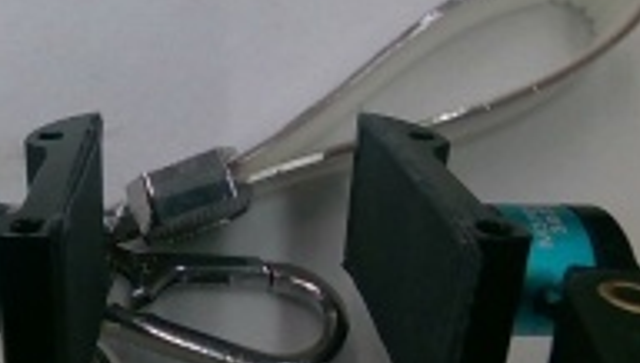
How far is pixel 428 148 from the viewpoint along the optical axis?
9.5 centimetres

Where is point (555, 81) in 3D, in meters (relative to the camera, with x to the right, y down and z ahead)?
(0.040, -0.018, 0.138)

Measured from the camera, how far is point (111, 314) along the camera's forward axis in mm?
114

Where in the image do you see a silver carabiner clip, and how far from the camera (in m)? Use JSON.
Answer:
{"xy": [228, 324], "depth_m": 0.118}

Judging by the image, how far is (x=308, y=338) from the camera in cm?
12.0

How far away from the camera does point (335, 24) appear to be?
0.449 ft

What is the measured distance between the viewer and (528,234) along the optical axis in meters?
0.076

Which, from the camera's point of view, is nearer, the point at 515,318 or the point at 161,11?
the point at 515,318

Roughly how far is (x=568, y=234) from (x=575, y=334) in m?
0.017

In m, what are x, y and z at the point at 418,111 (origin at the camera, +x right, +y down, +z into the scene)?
(0.016, -0.012, 0.134)

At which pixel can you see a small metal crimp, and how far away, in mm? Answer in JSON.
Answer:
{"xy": [185, 194], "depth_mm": 117}

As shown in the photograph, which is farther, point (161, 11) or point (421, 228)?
point (161, 11)

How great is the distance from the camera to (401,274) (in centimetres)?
8.9

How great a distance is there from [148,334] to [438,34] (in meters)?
0.075

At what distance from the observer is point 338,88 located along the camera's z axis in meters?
0.133

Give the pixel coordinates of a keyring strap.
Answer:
[391,101]

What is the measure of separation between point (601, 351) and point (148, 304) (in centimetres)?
7.1

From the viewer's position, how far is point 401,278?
8.9 cm

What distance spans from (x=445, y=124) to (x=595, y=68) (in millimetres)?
30

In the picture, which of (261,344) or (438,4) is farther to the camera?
(438,4)
